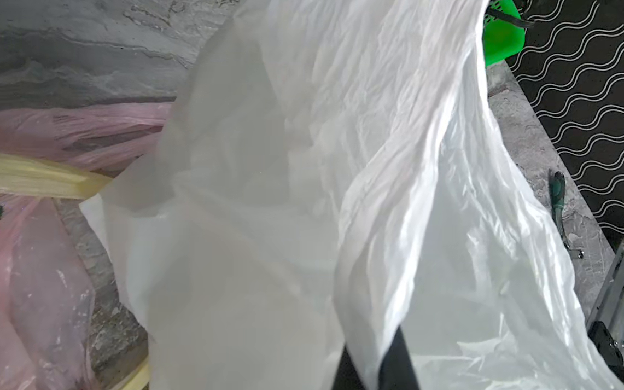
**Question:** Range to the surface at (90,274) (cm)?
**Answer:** approximately 32.3 cm

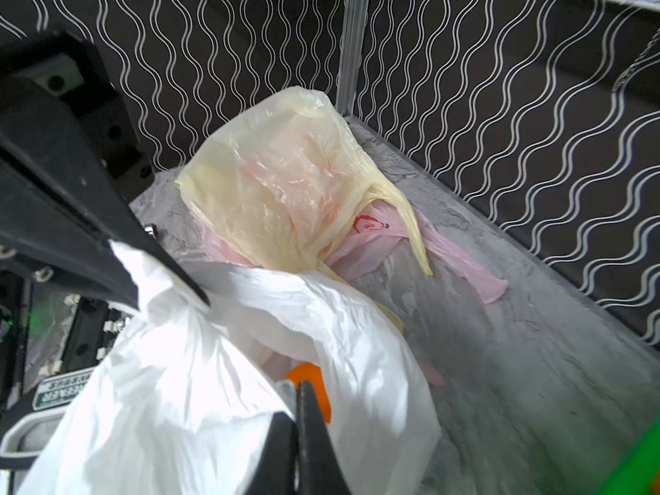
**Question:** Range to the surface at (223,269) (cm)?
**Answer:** approximately 11.8 cm

